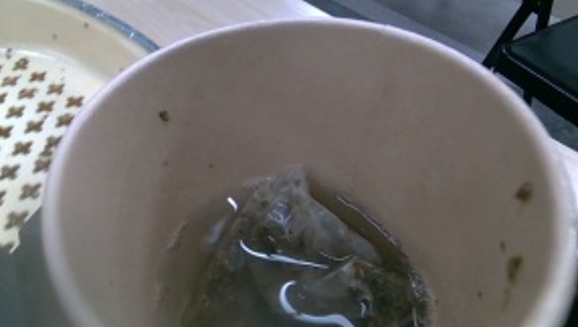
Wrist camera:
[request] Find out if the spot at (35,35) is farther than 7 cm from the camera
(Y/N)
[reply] Y
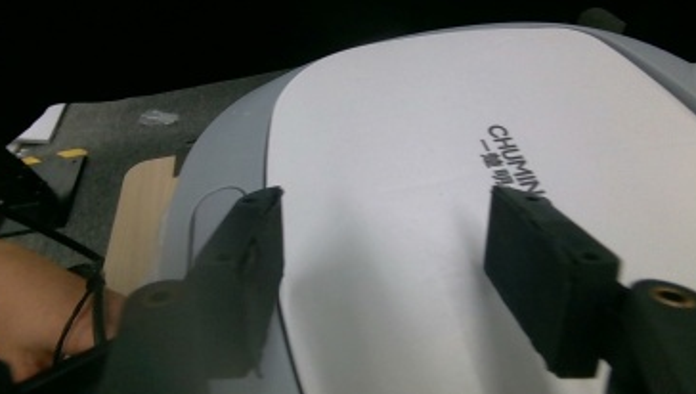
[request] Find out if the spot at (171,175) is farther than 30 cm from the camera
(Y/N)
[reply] Y
